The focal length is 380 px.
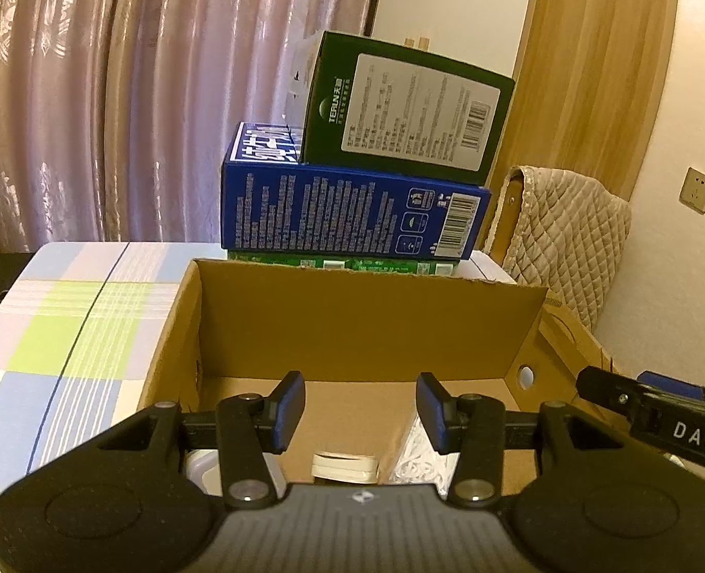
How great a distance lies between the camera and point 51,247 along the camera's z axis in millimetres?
467

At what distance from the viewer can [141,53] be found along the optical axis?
937 millimetres

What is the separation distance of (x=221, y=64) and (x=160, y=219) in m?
0.60

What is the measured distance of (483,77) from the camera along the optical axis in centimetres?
32.5

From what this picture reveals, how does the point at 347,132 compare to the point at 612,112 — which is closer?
the point at 347,132

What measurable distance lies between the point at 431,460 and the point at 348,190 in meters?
0.25

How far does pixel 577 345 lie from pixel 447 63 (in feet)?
0.94

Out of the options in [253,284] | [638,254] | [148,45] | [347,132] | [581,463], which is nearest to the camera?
[581,463]

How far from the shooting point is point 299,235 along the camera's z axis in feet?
1.23

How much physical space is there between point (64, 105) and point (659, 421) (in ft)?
5.13

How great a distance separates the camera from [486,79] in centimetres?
32.6

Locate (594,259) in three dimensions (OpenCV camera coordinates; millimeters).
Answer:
(550, -61, 754)

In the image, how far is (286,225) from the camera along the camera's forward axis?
36.6 centimetres

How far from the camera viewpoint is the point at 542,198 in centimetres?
62.8

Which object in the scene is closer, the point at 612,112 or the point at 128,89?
the point at 612,112

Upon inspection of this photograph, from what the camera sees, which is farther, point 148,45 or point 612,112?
point 148,45

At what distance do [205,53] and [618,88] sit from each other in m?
1.20

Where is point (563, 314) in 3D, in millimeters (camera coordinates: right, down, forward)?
(199, 27, 326)

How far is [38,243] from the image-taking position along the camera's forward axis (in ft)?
3.82

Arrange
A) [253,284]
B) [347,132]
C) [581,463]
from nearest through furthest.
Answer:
[581,463], [253,284], [347,132]

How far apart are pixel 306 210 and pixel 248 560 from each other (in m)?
0.34

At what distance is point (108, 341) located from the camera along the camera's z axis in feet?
1.17

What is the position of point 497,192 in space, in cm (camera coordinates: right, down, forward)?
(26.6, -17.4, 66.0)
